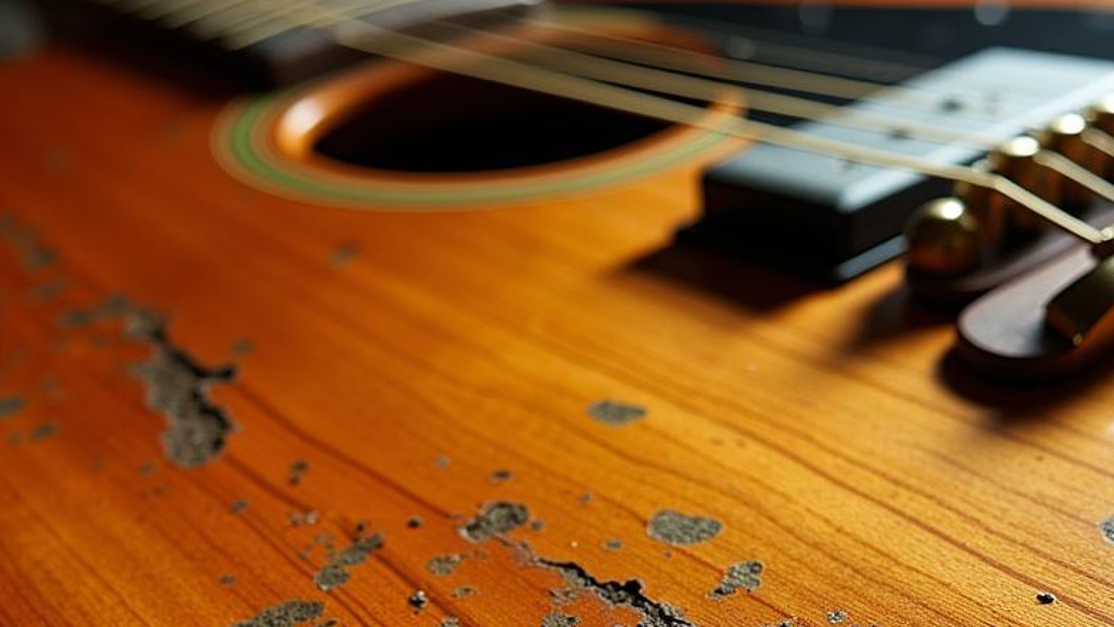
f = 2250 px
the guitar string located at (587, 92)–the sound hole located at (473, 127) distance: 3.0 in
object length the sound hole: 4.2 in
